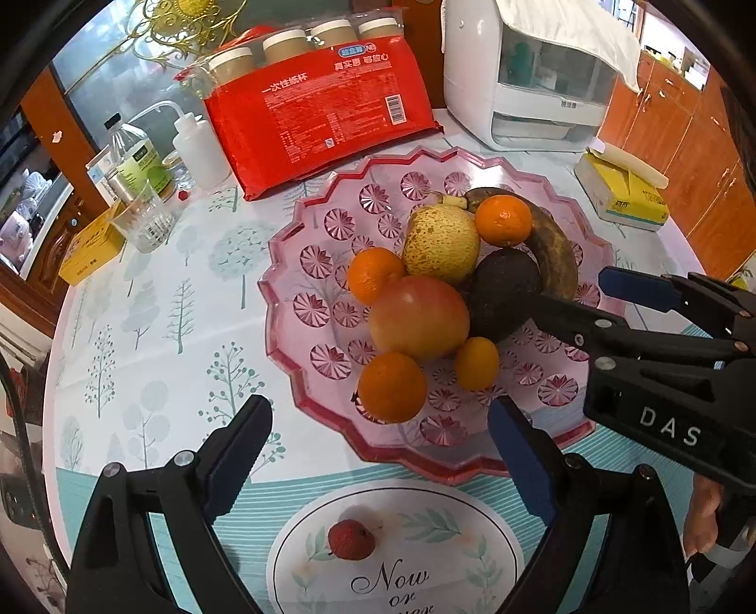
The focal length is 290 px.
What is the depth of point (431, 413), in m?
0.174
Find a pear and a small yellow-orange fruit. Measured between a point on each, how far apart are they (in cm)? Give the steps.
Pear: pixel (442, 246), depth ≈ 19.7 cm
Small yellow-orange fruit: pixel (477, 362), depth ≈ 18.4 cm
Difference in the image plane ≈ 8.3 cm
Depth difference = 19.7 - 18.4 = 1.3 cm
Distance = √(difference in the image plane² + depth difference²) = √(8.3² + 1.3²) = 8.4 cm
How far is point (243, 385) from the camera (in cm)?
23.1
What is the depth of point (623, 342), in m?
0.071
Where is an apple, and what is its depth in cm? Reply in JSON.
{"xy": [418, 317], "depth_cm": 17.4}
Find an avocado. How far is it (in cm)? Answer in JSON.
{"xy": [503, 293], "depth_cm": 19.2}
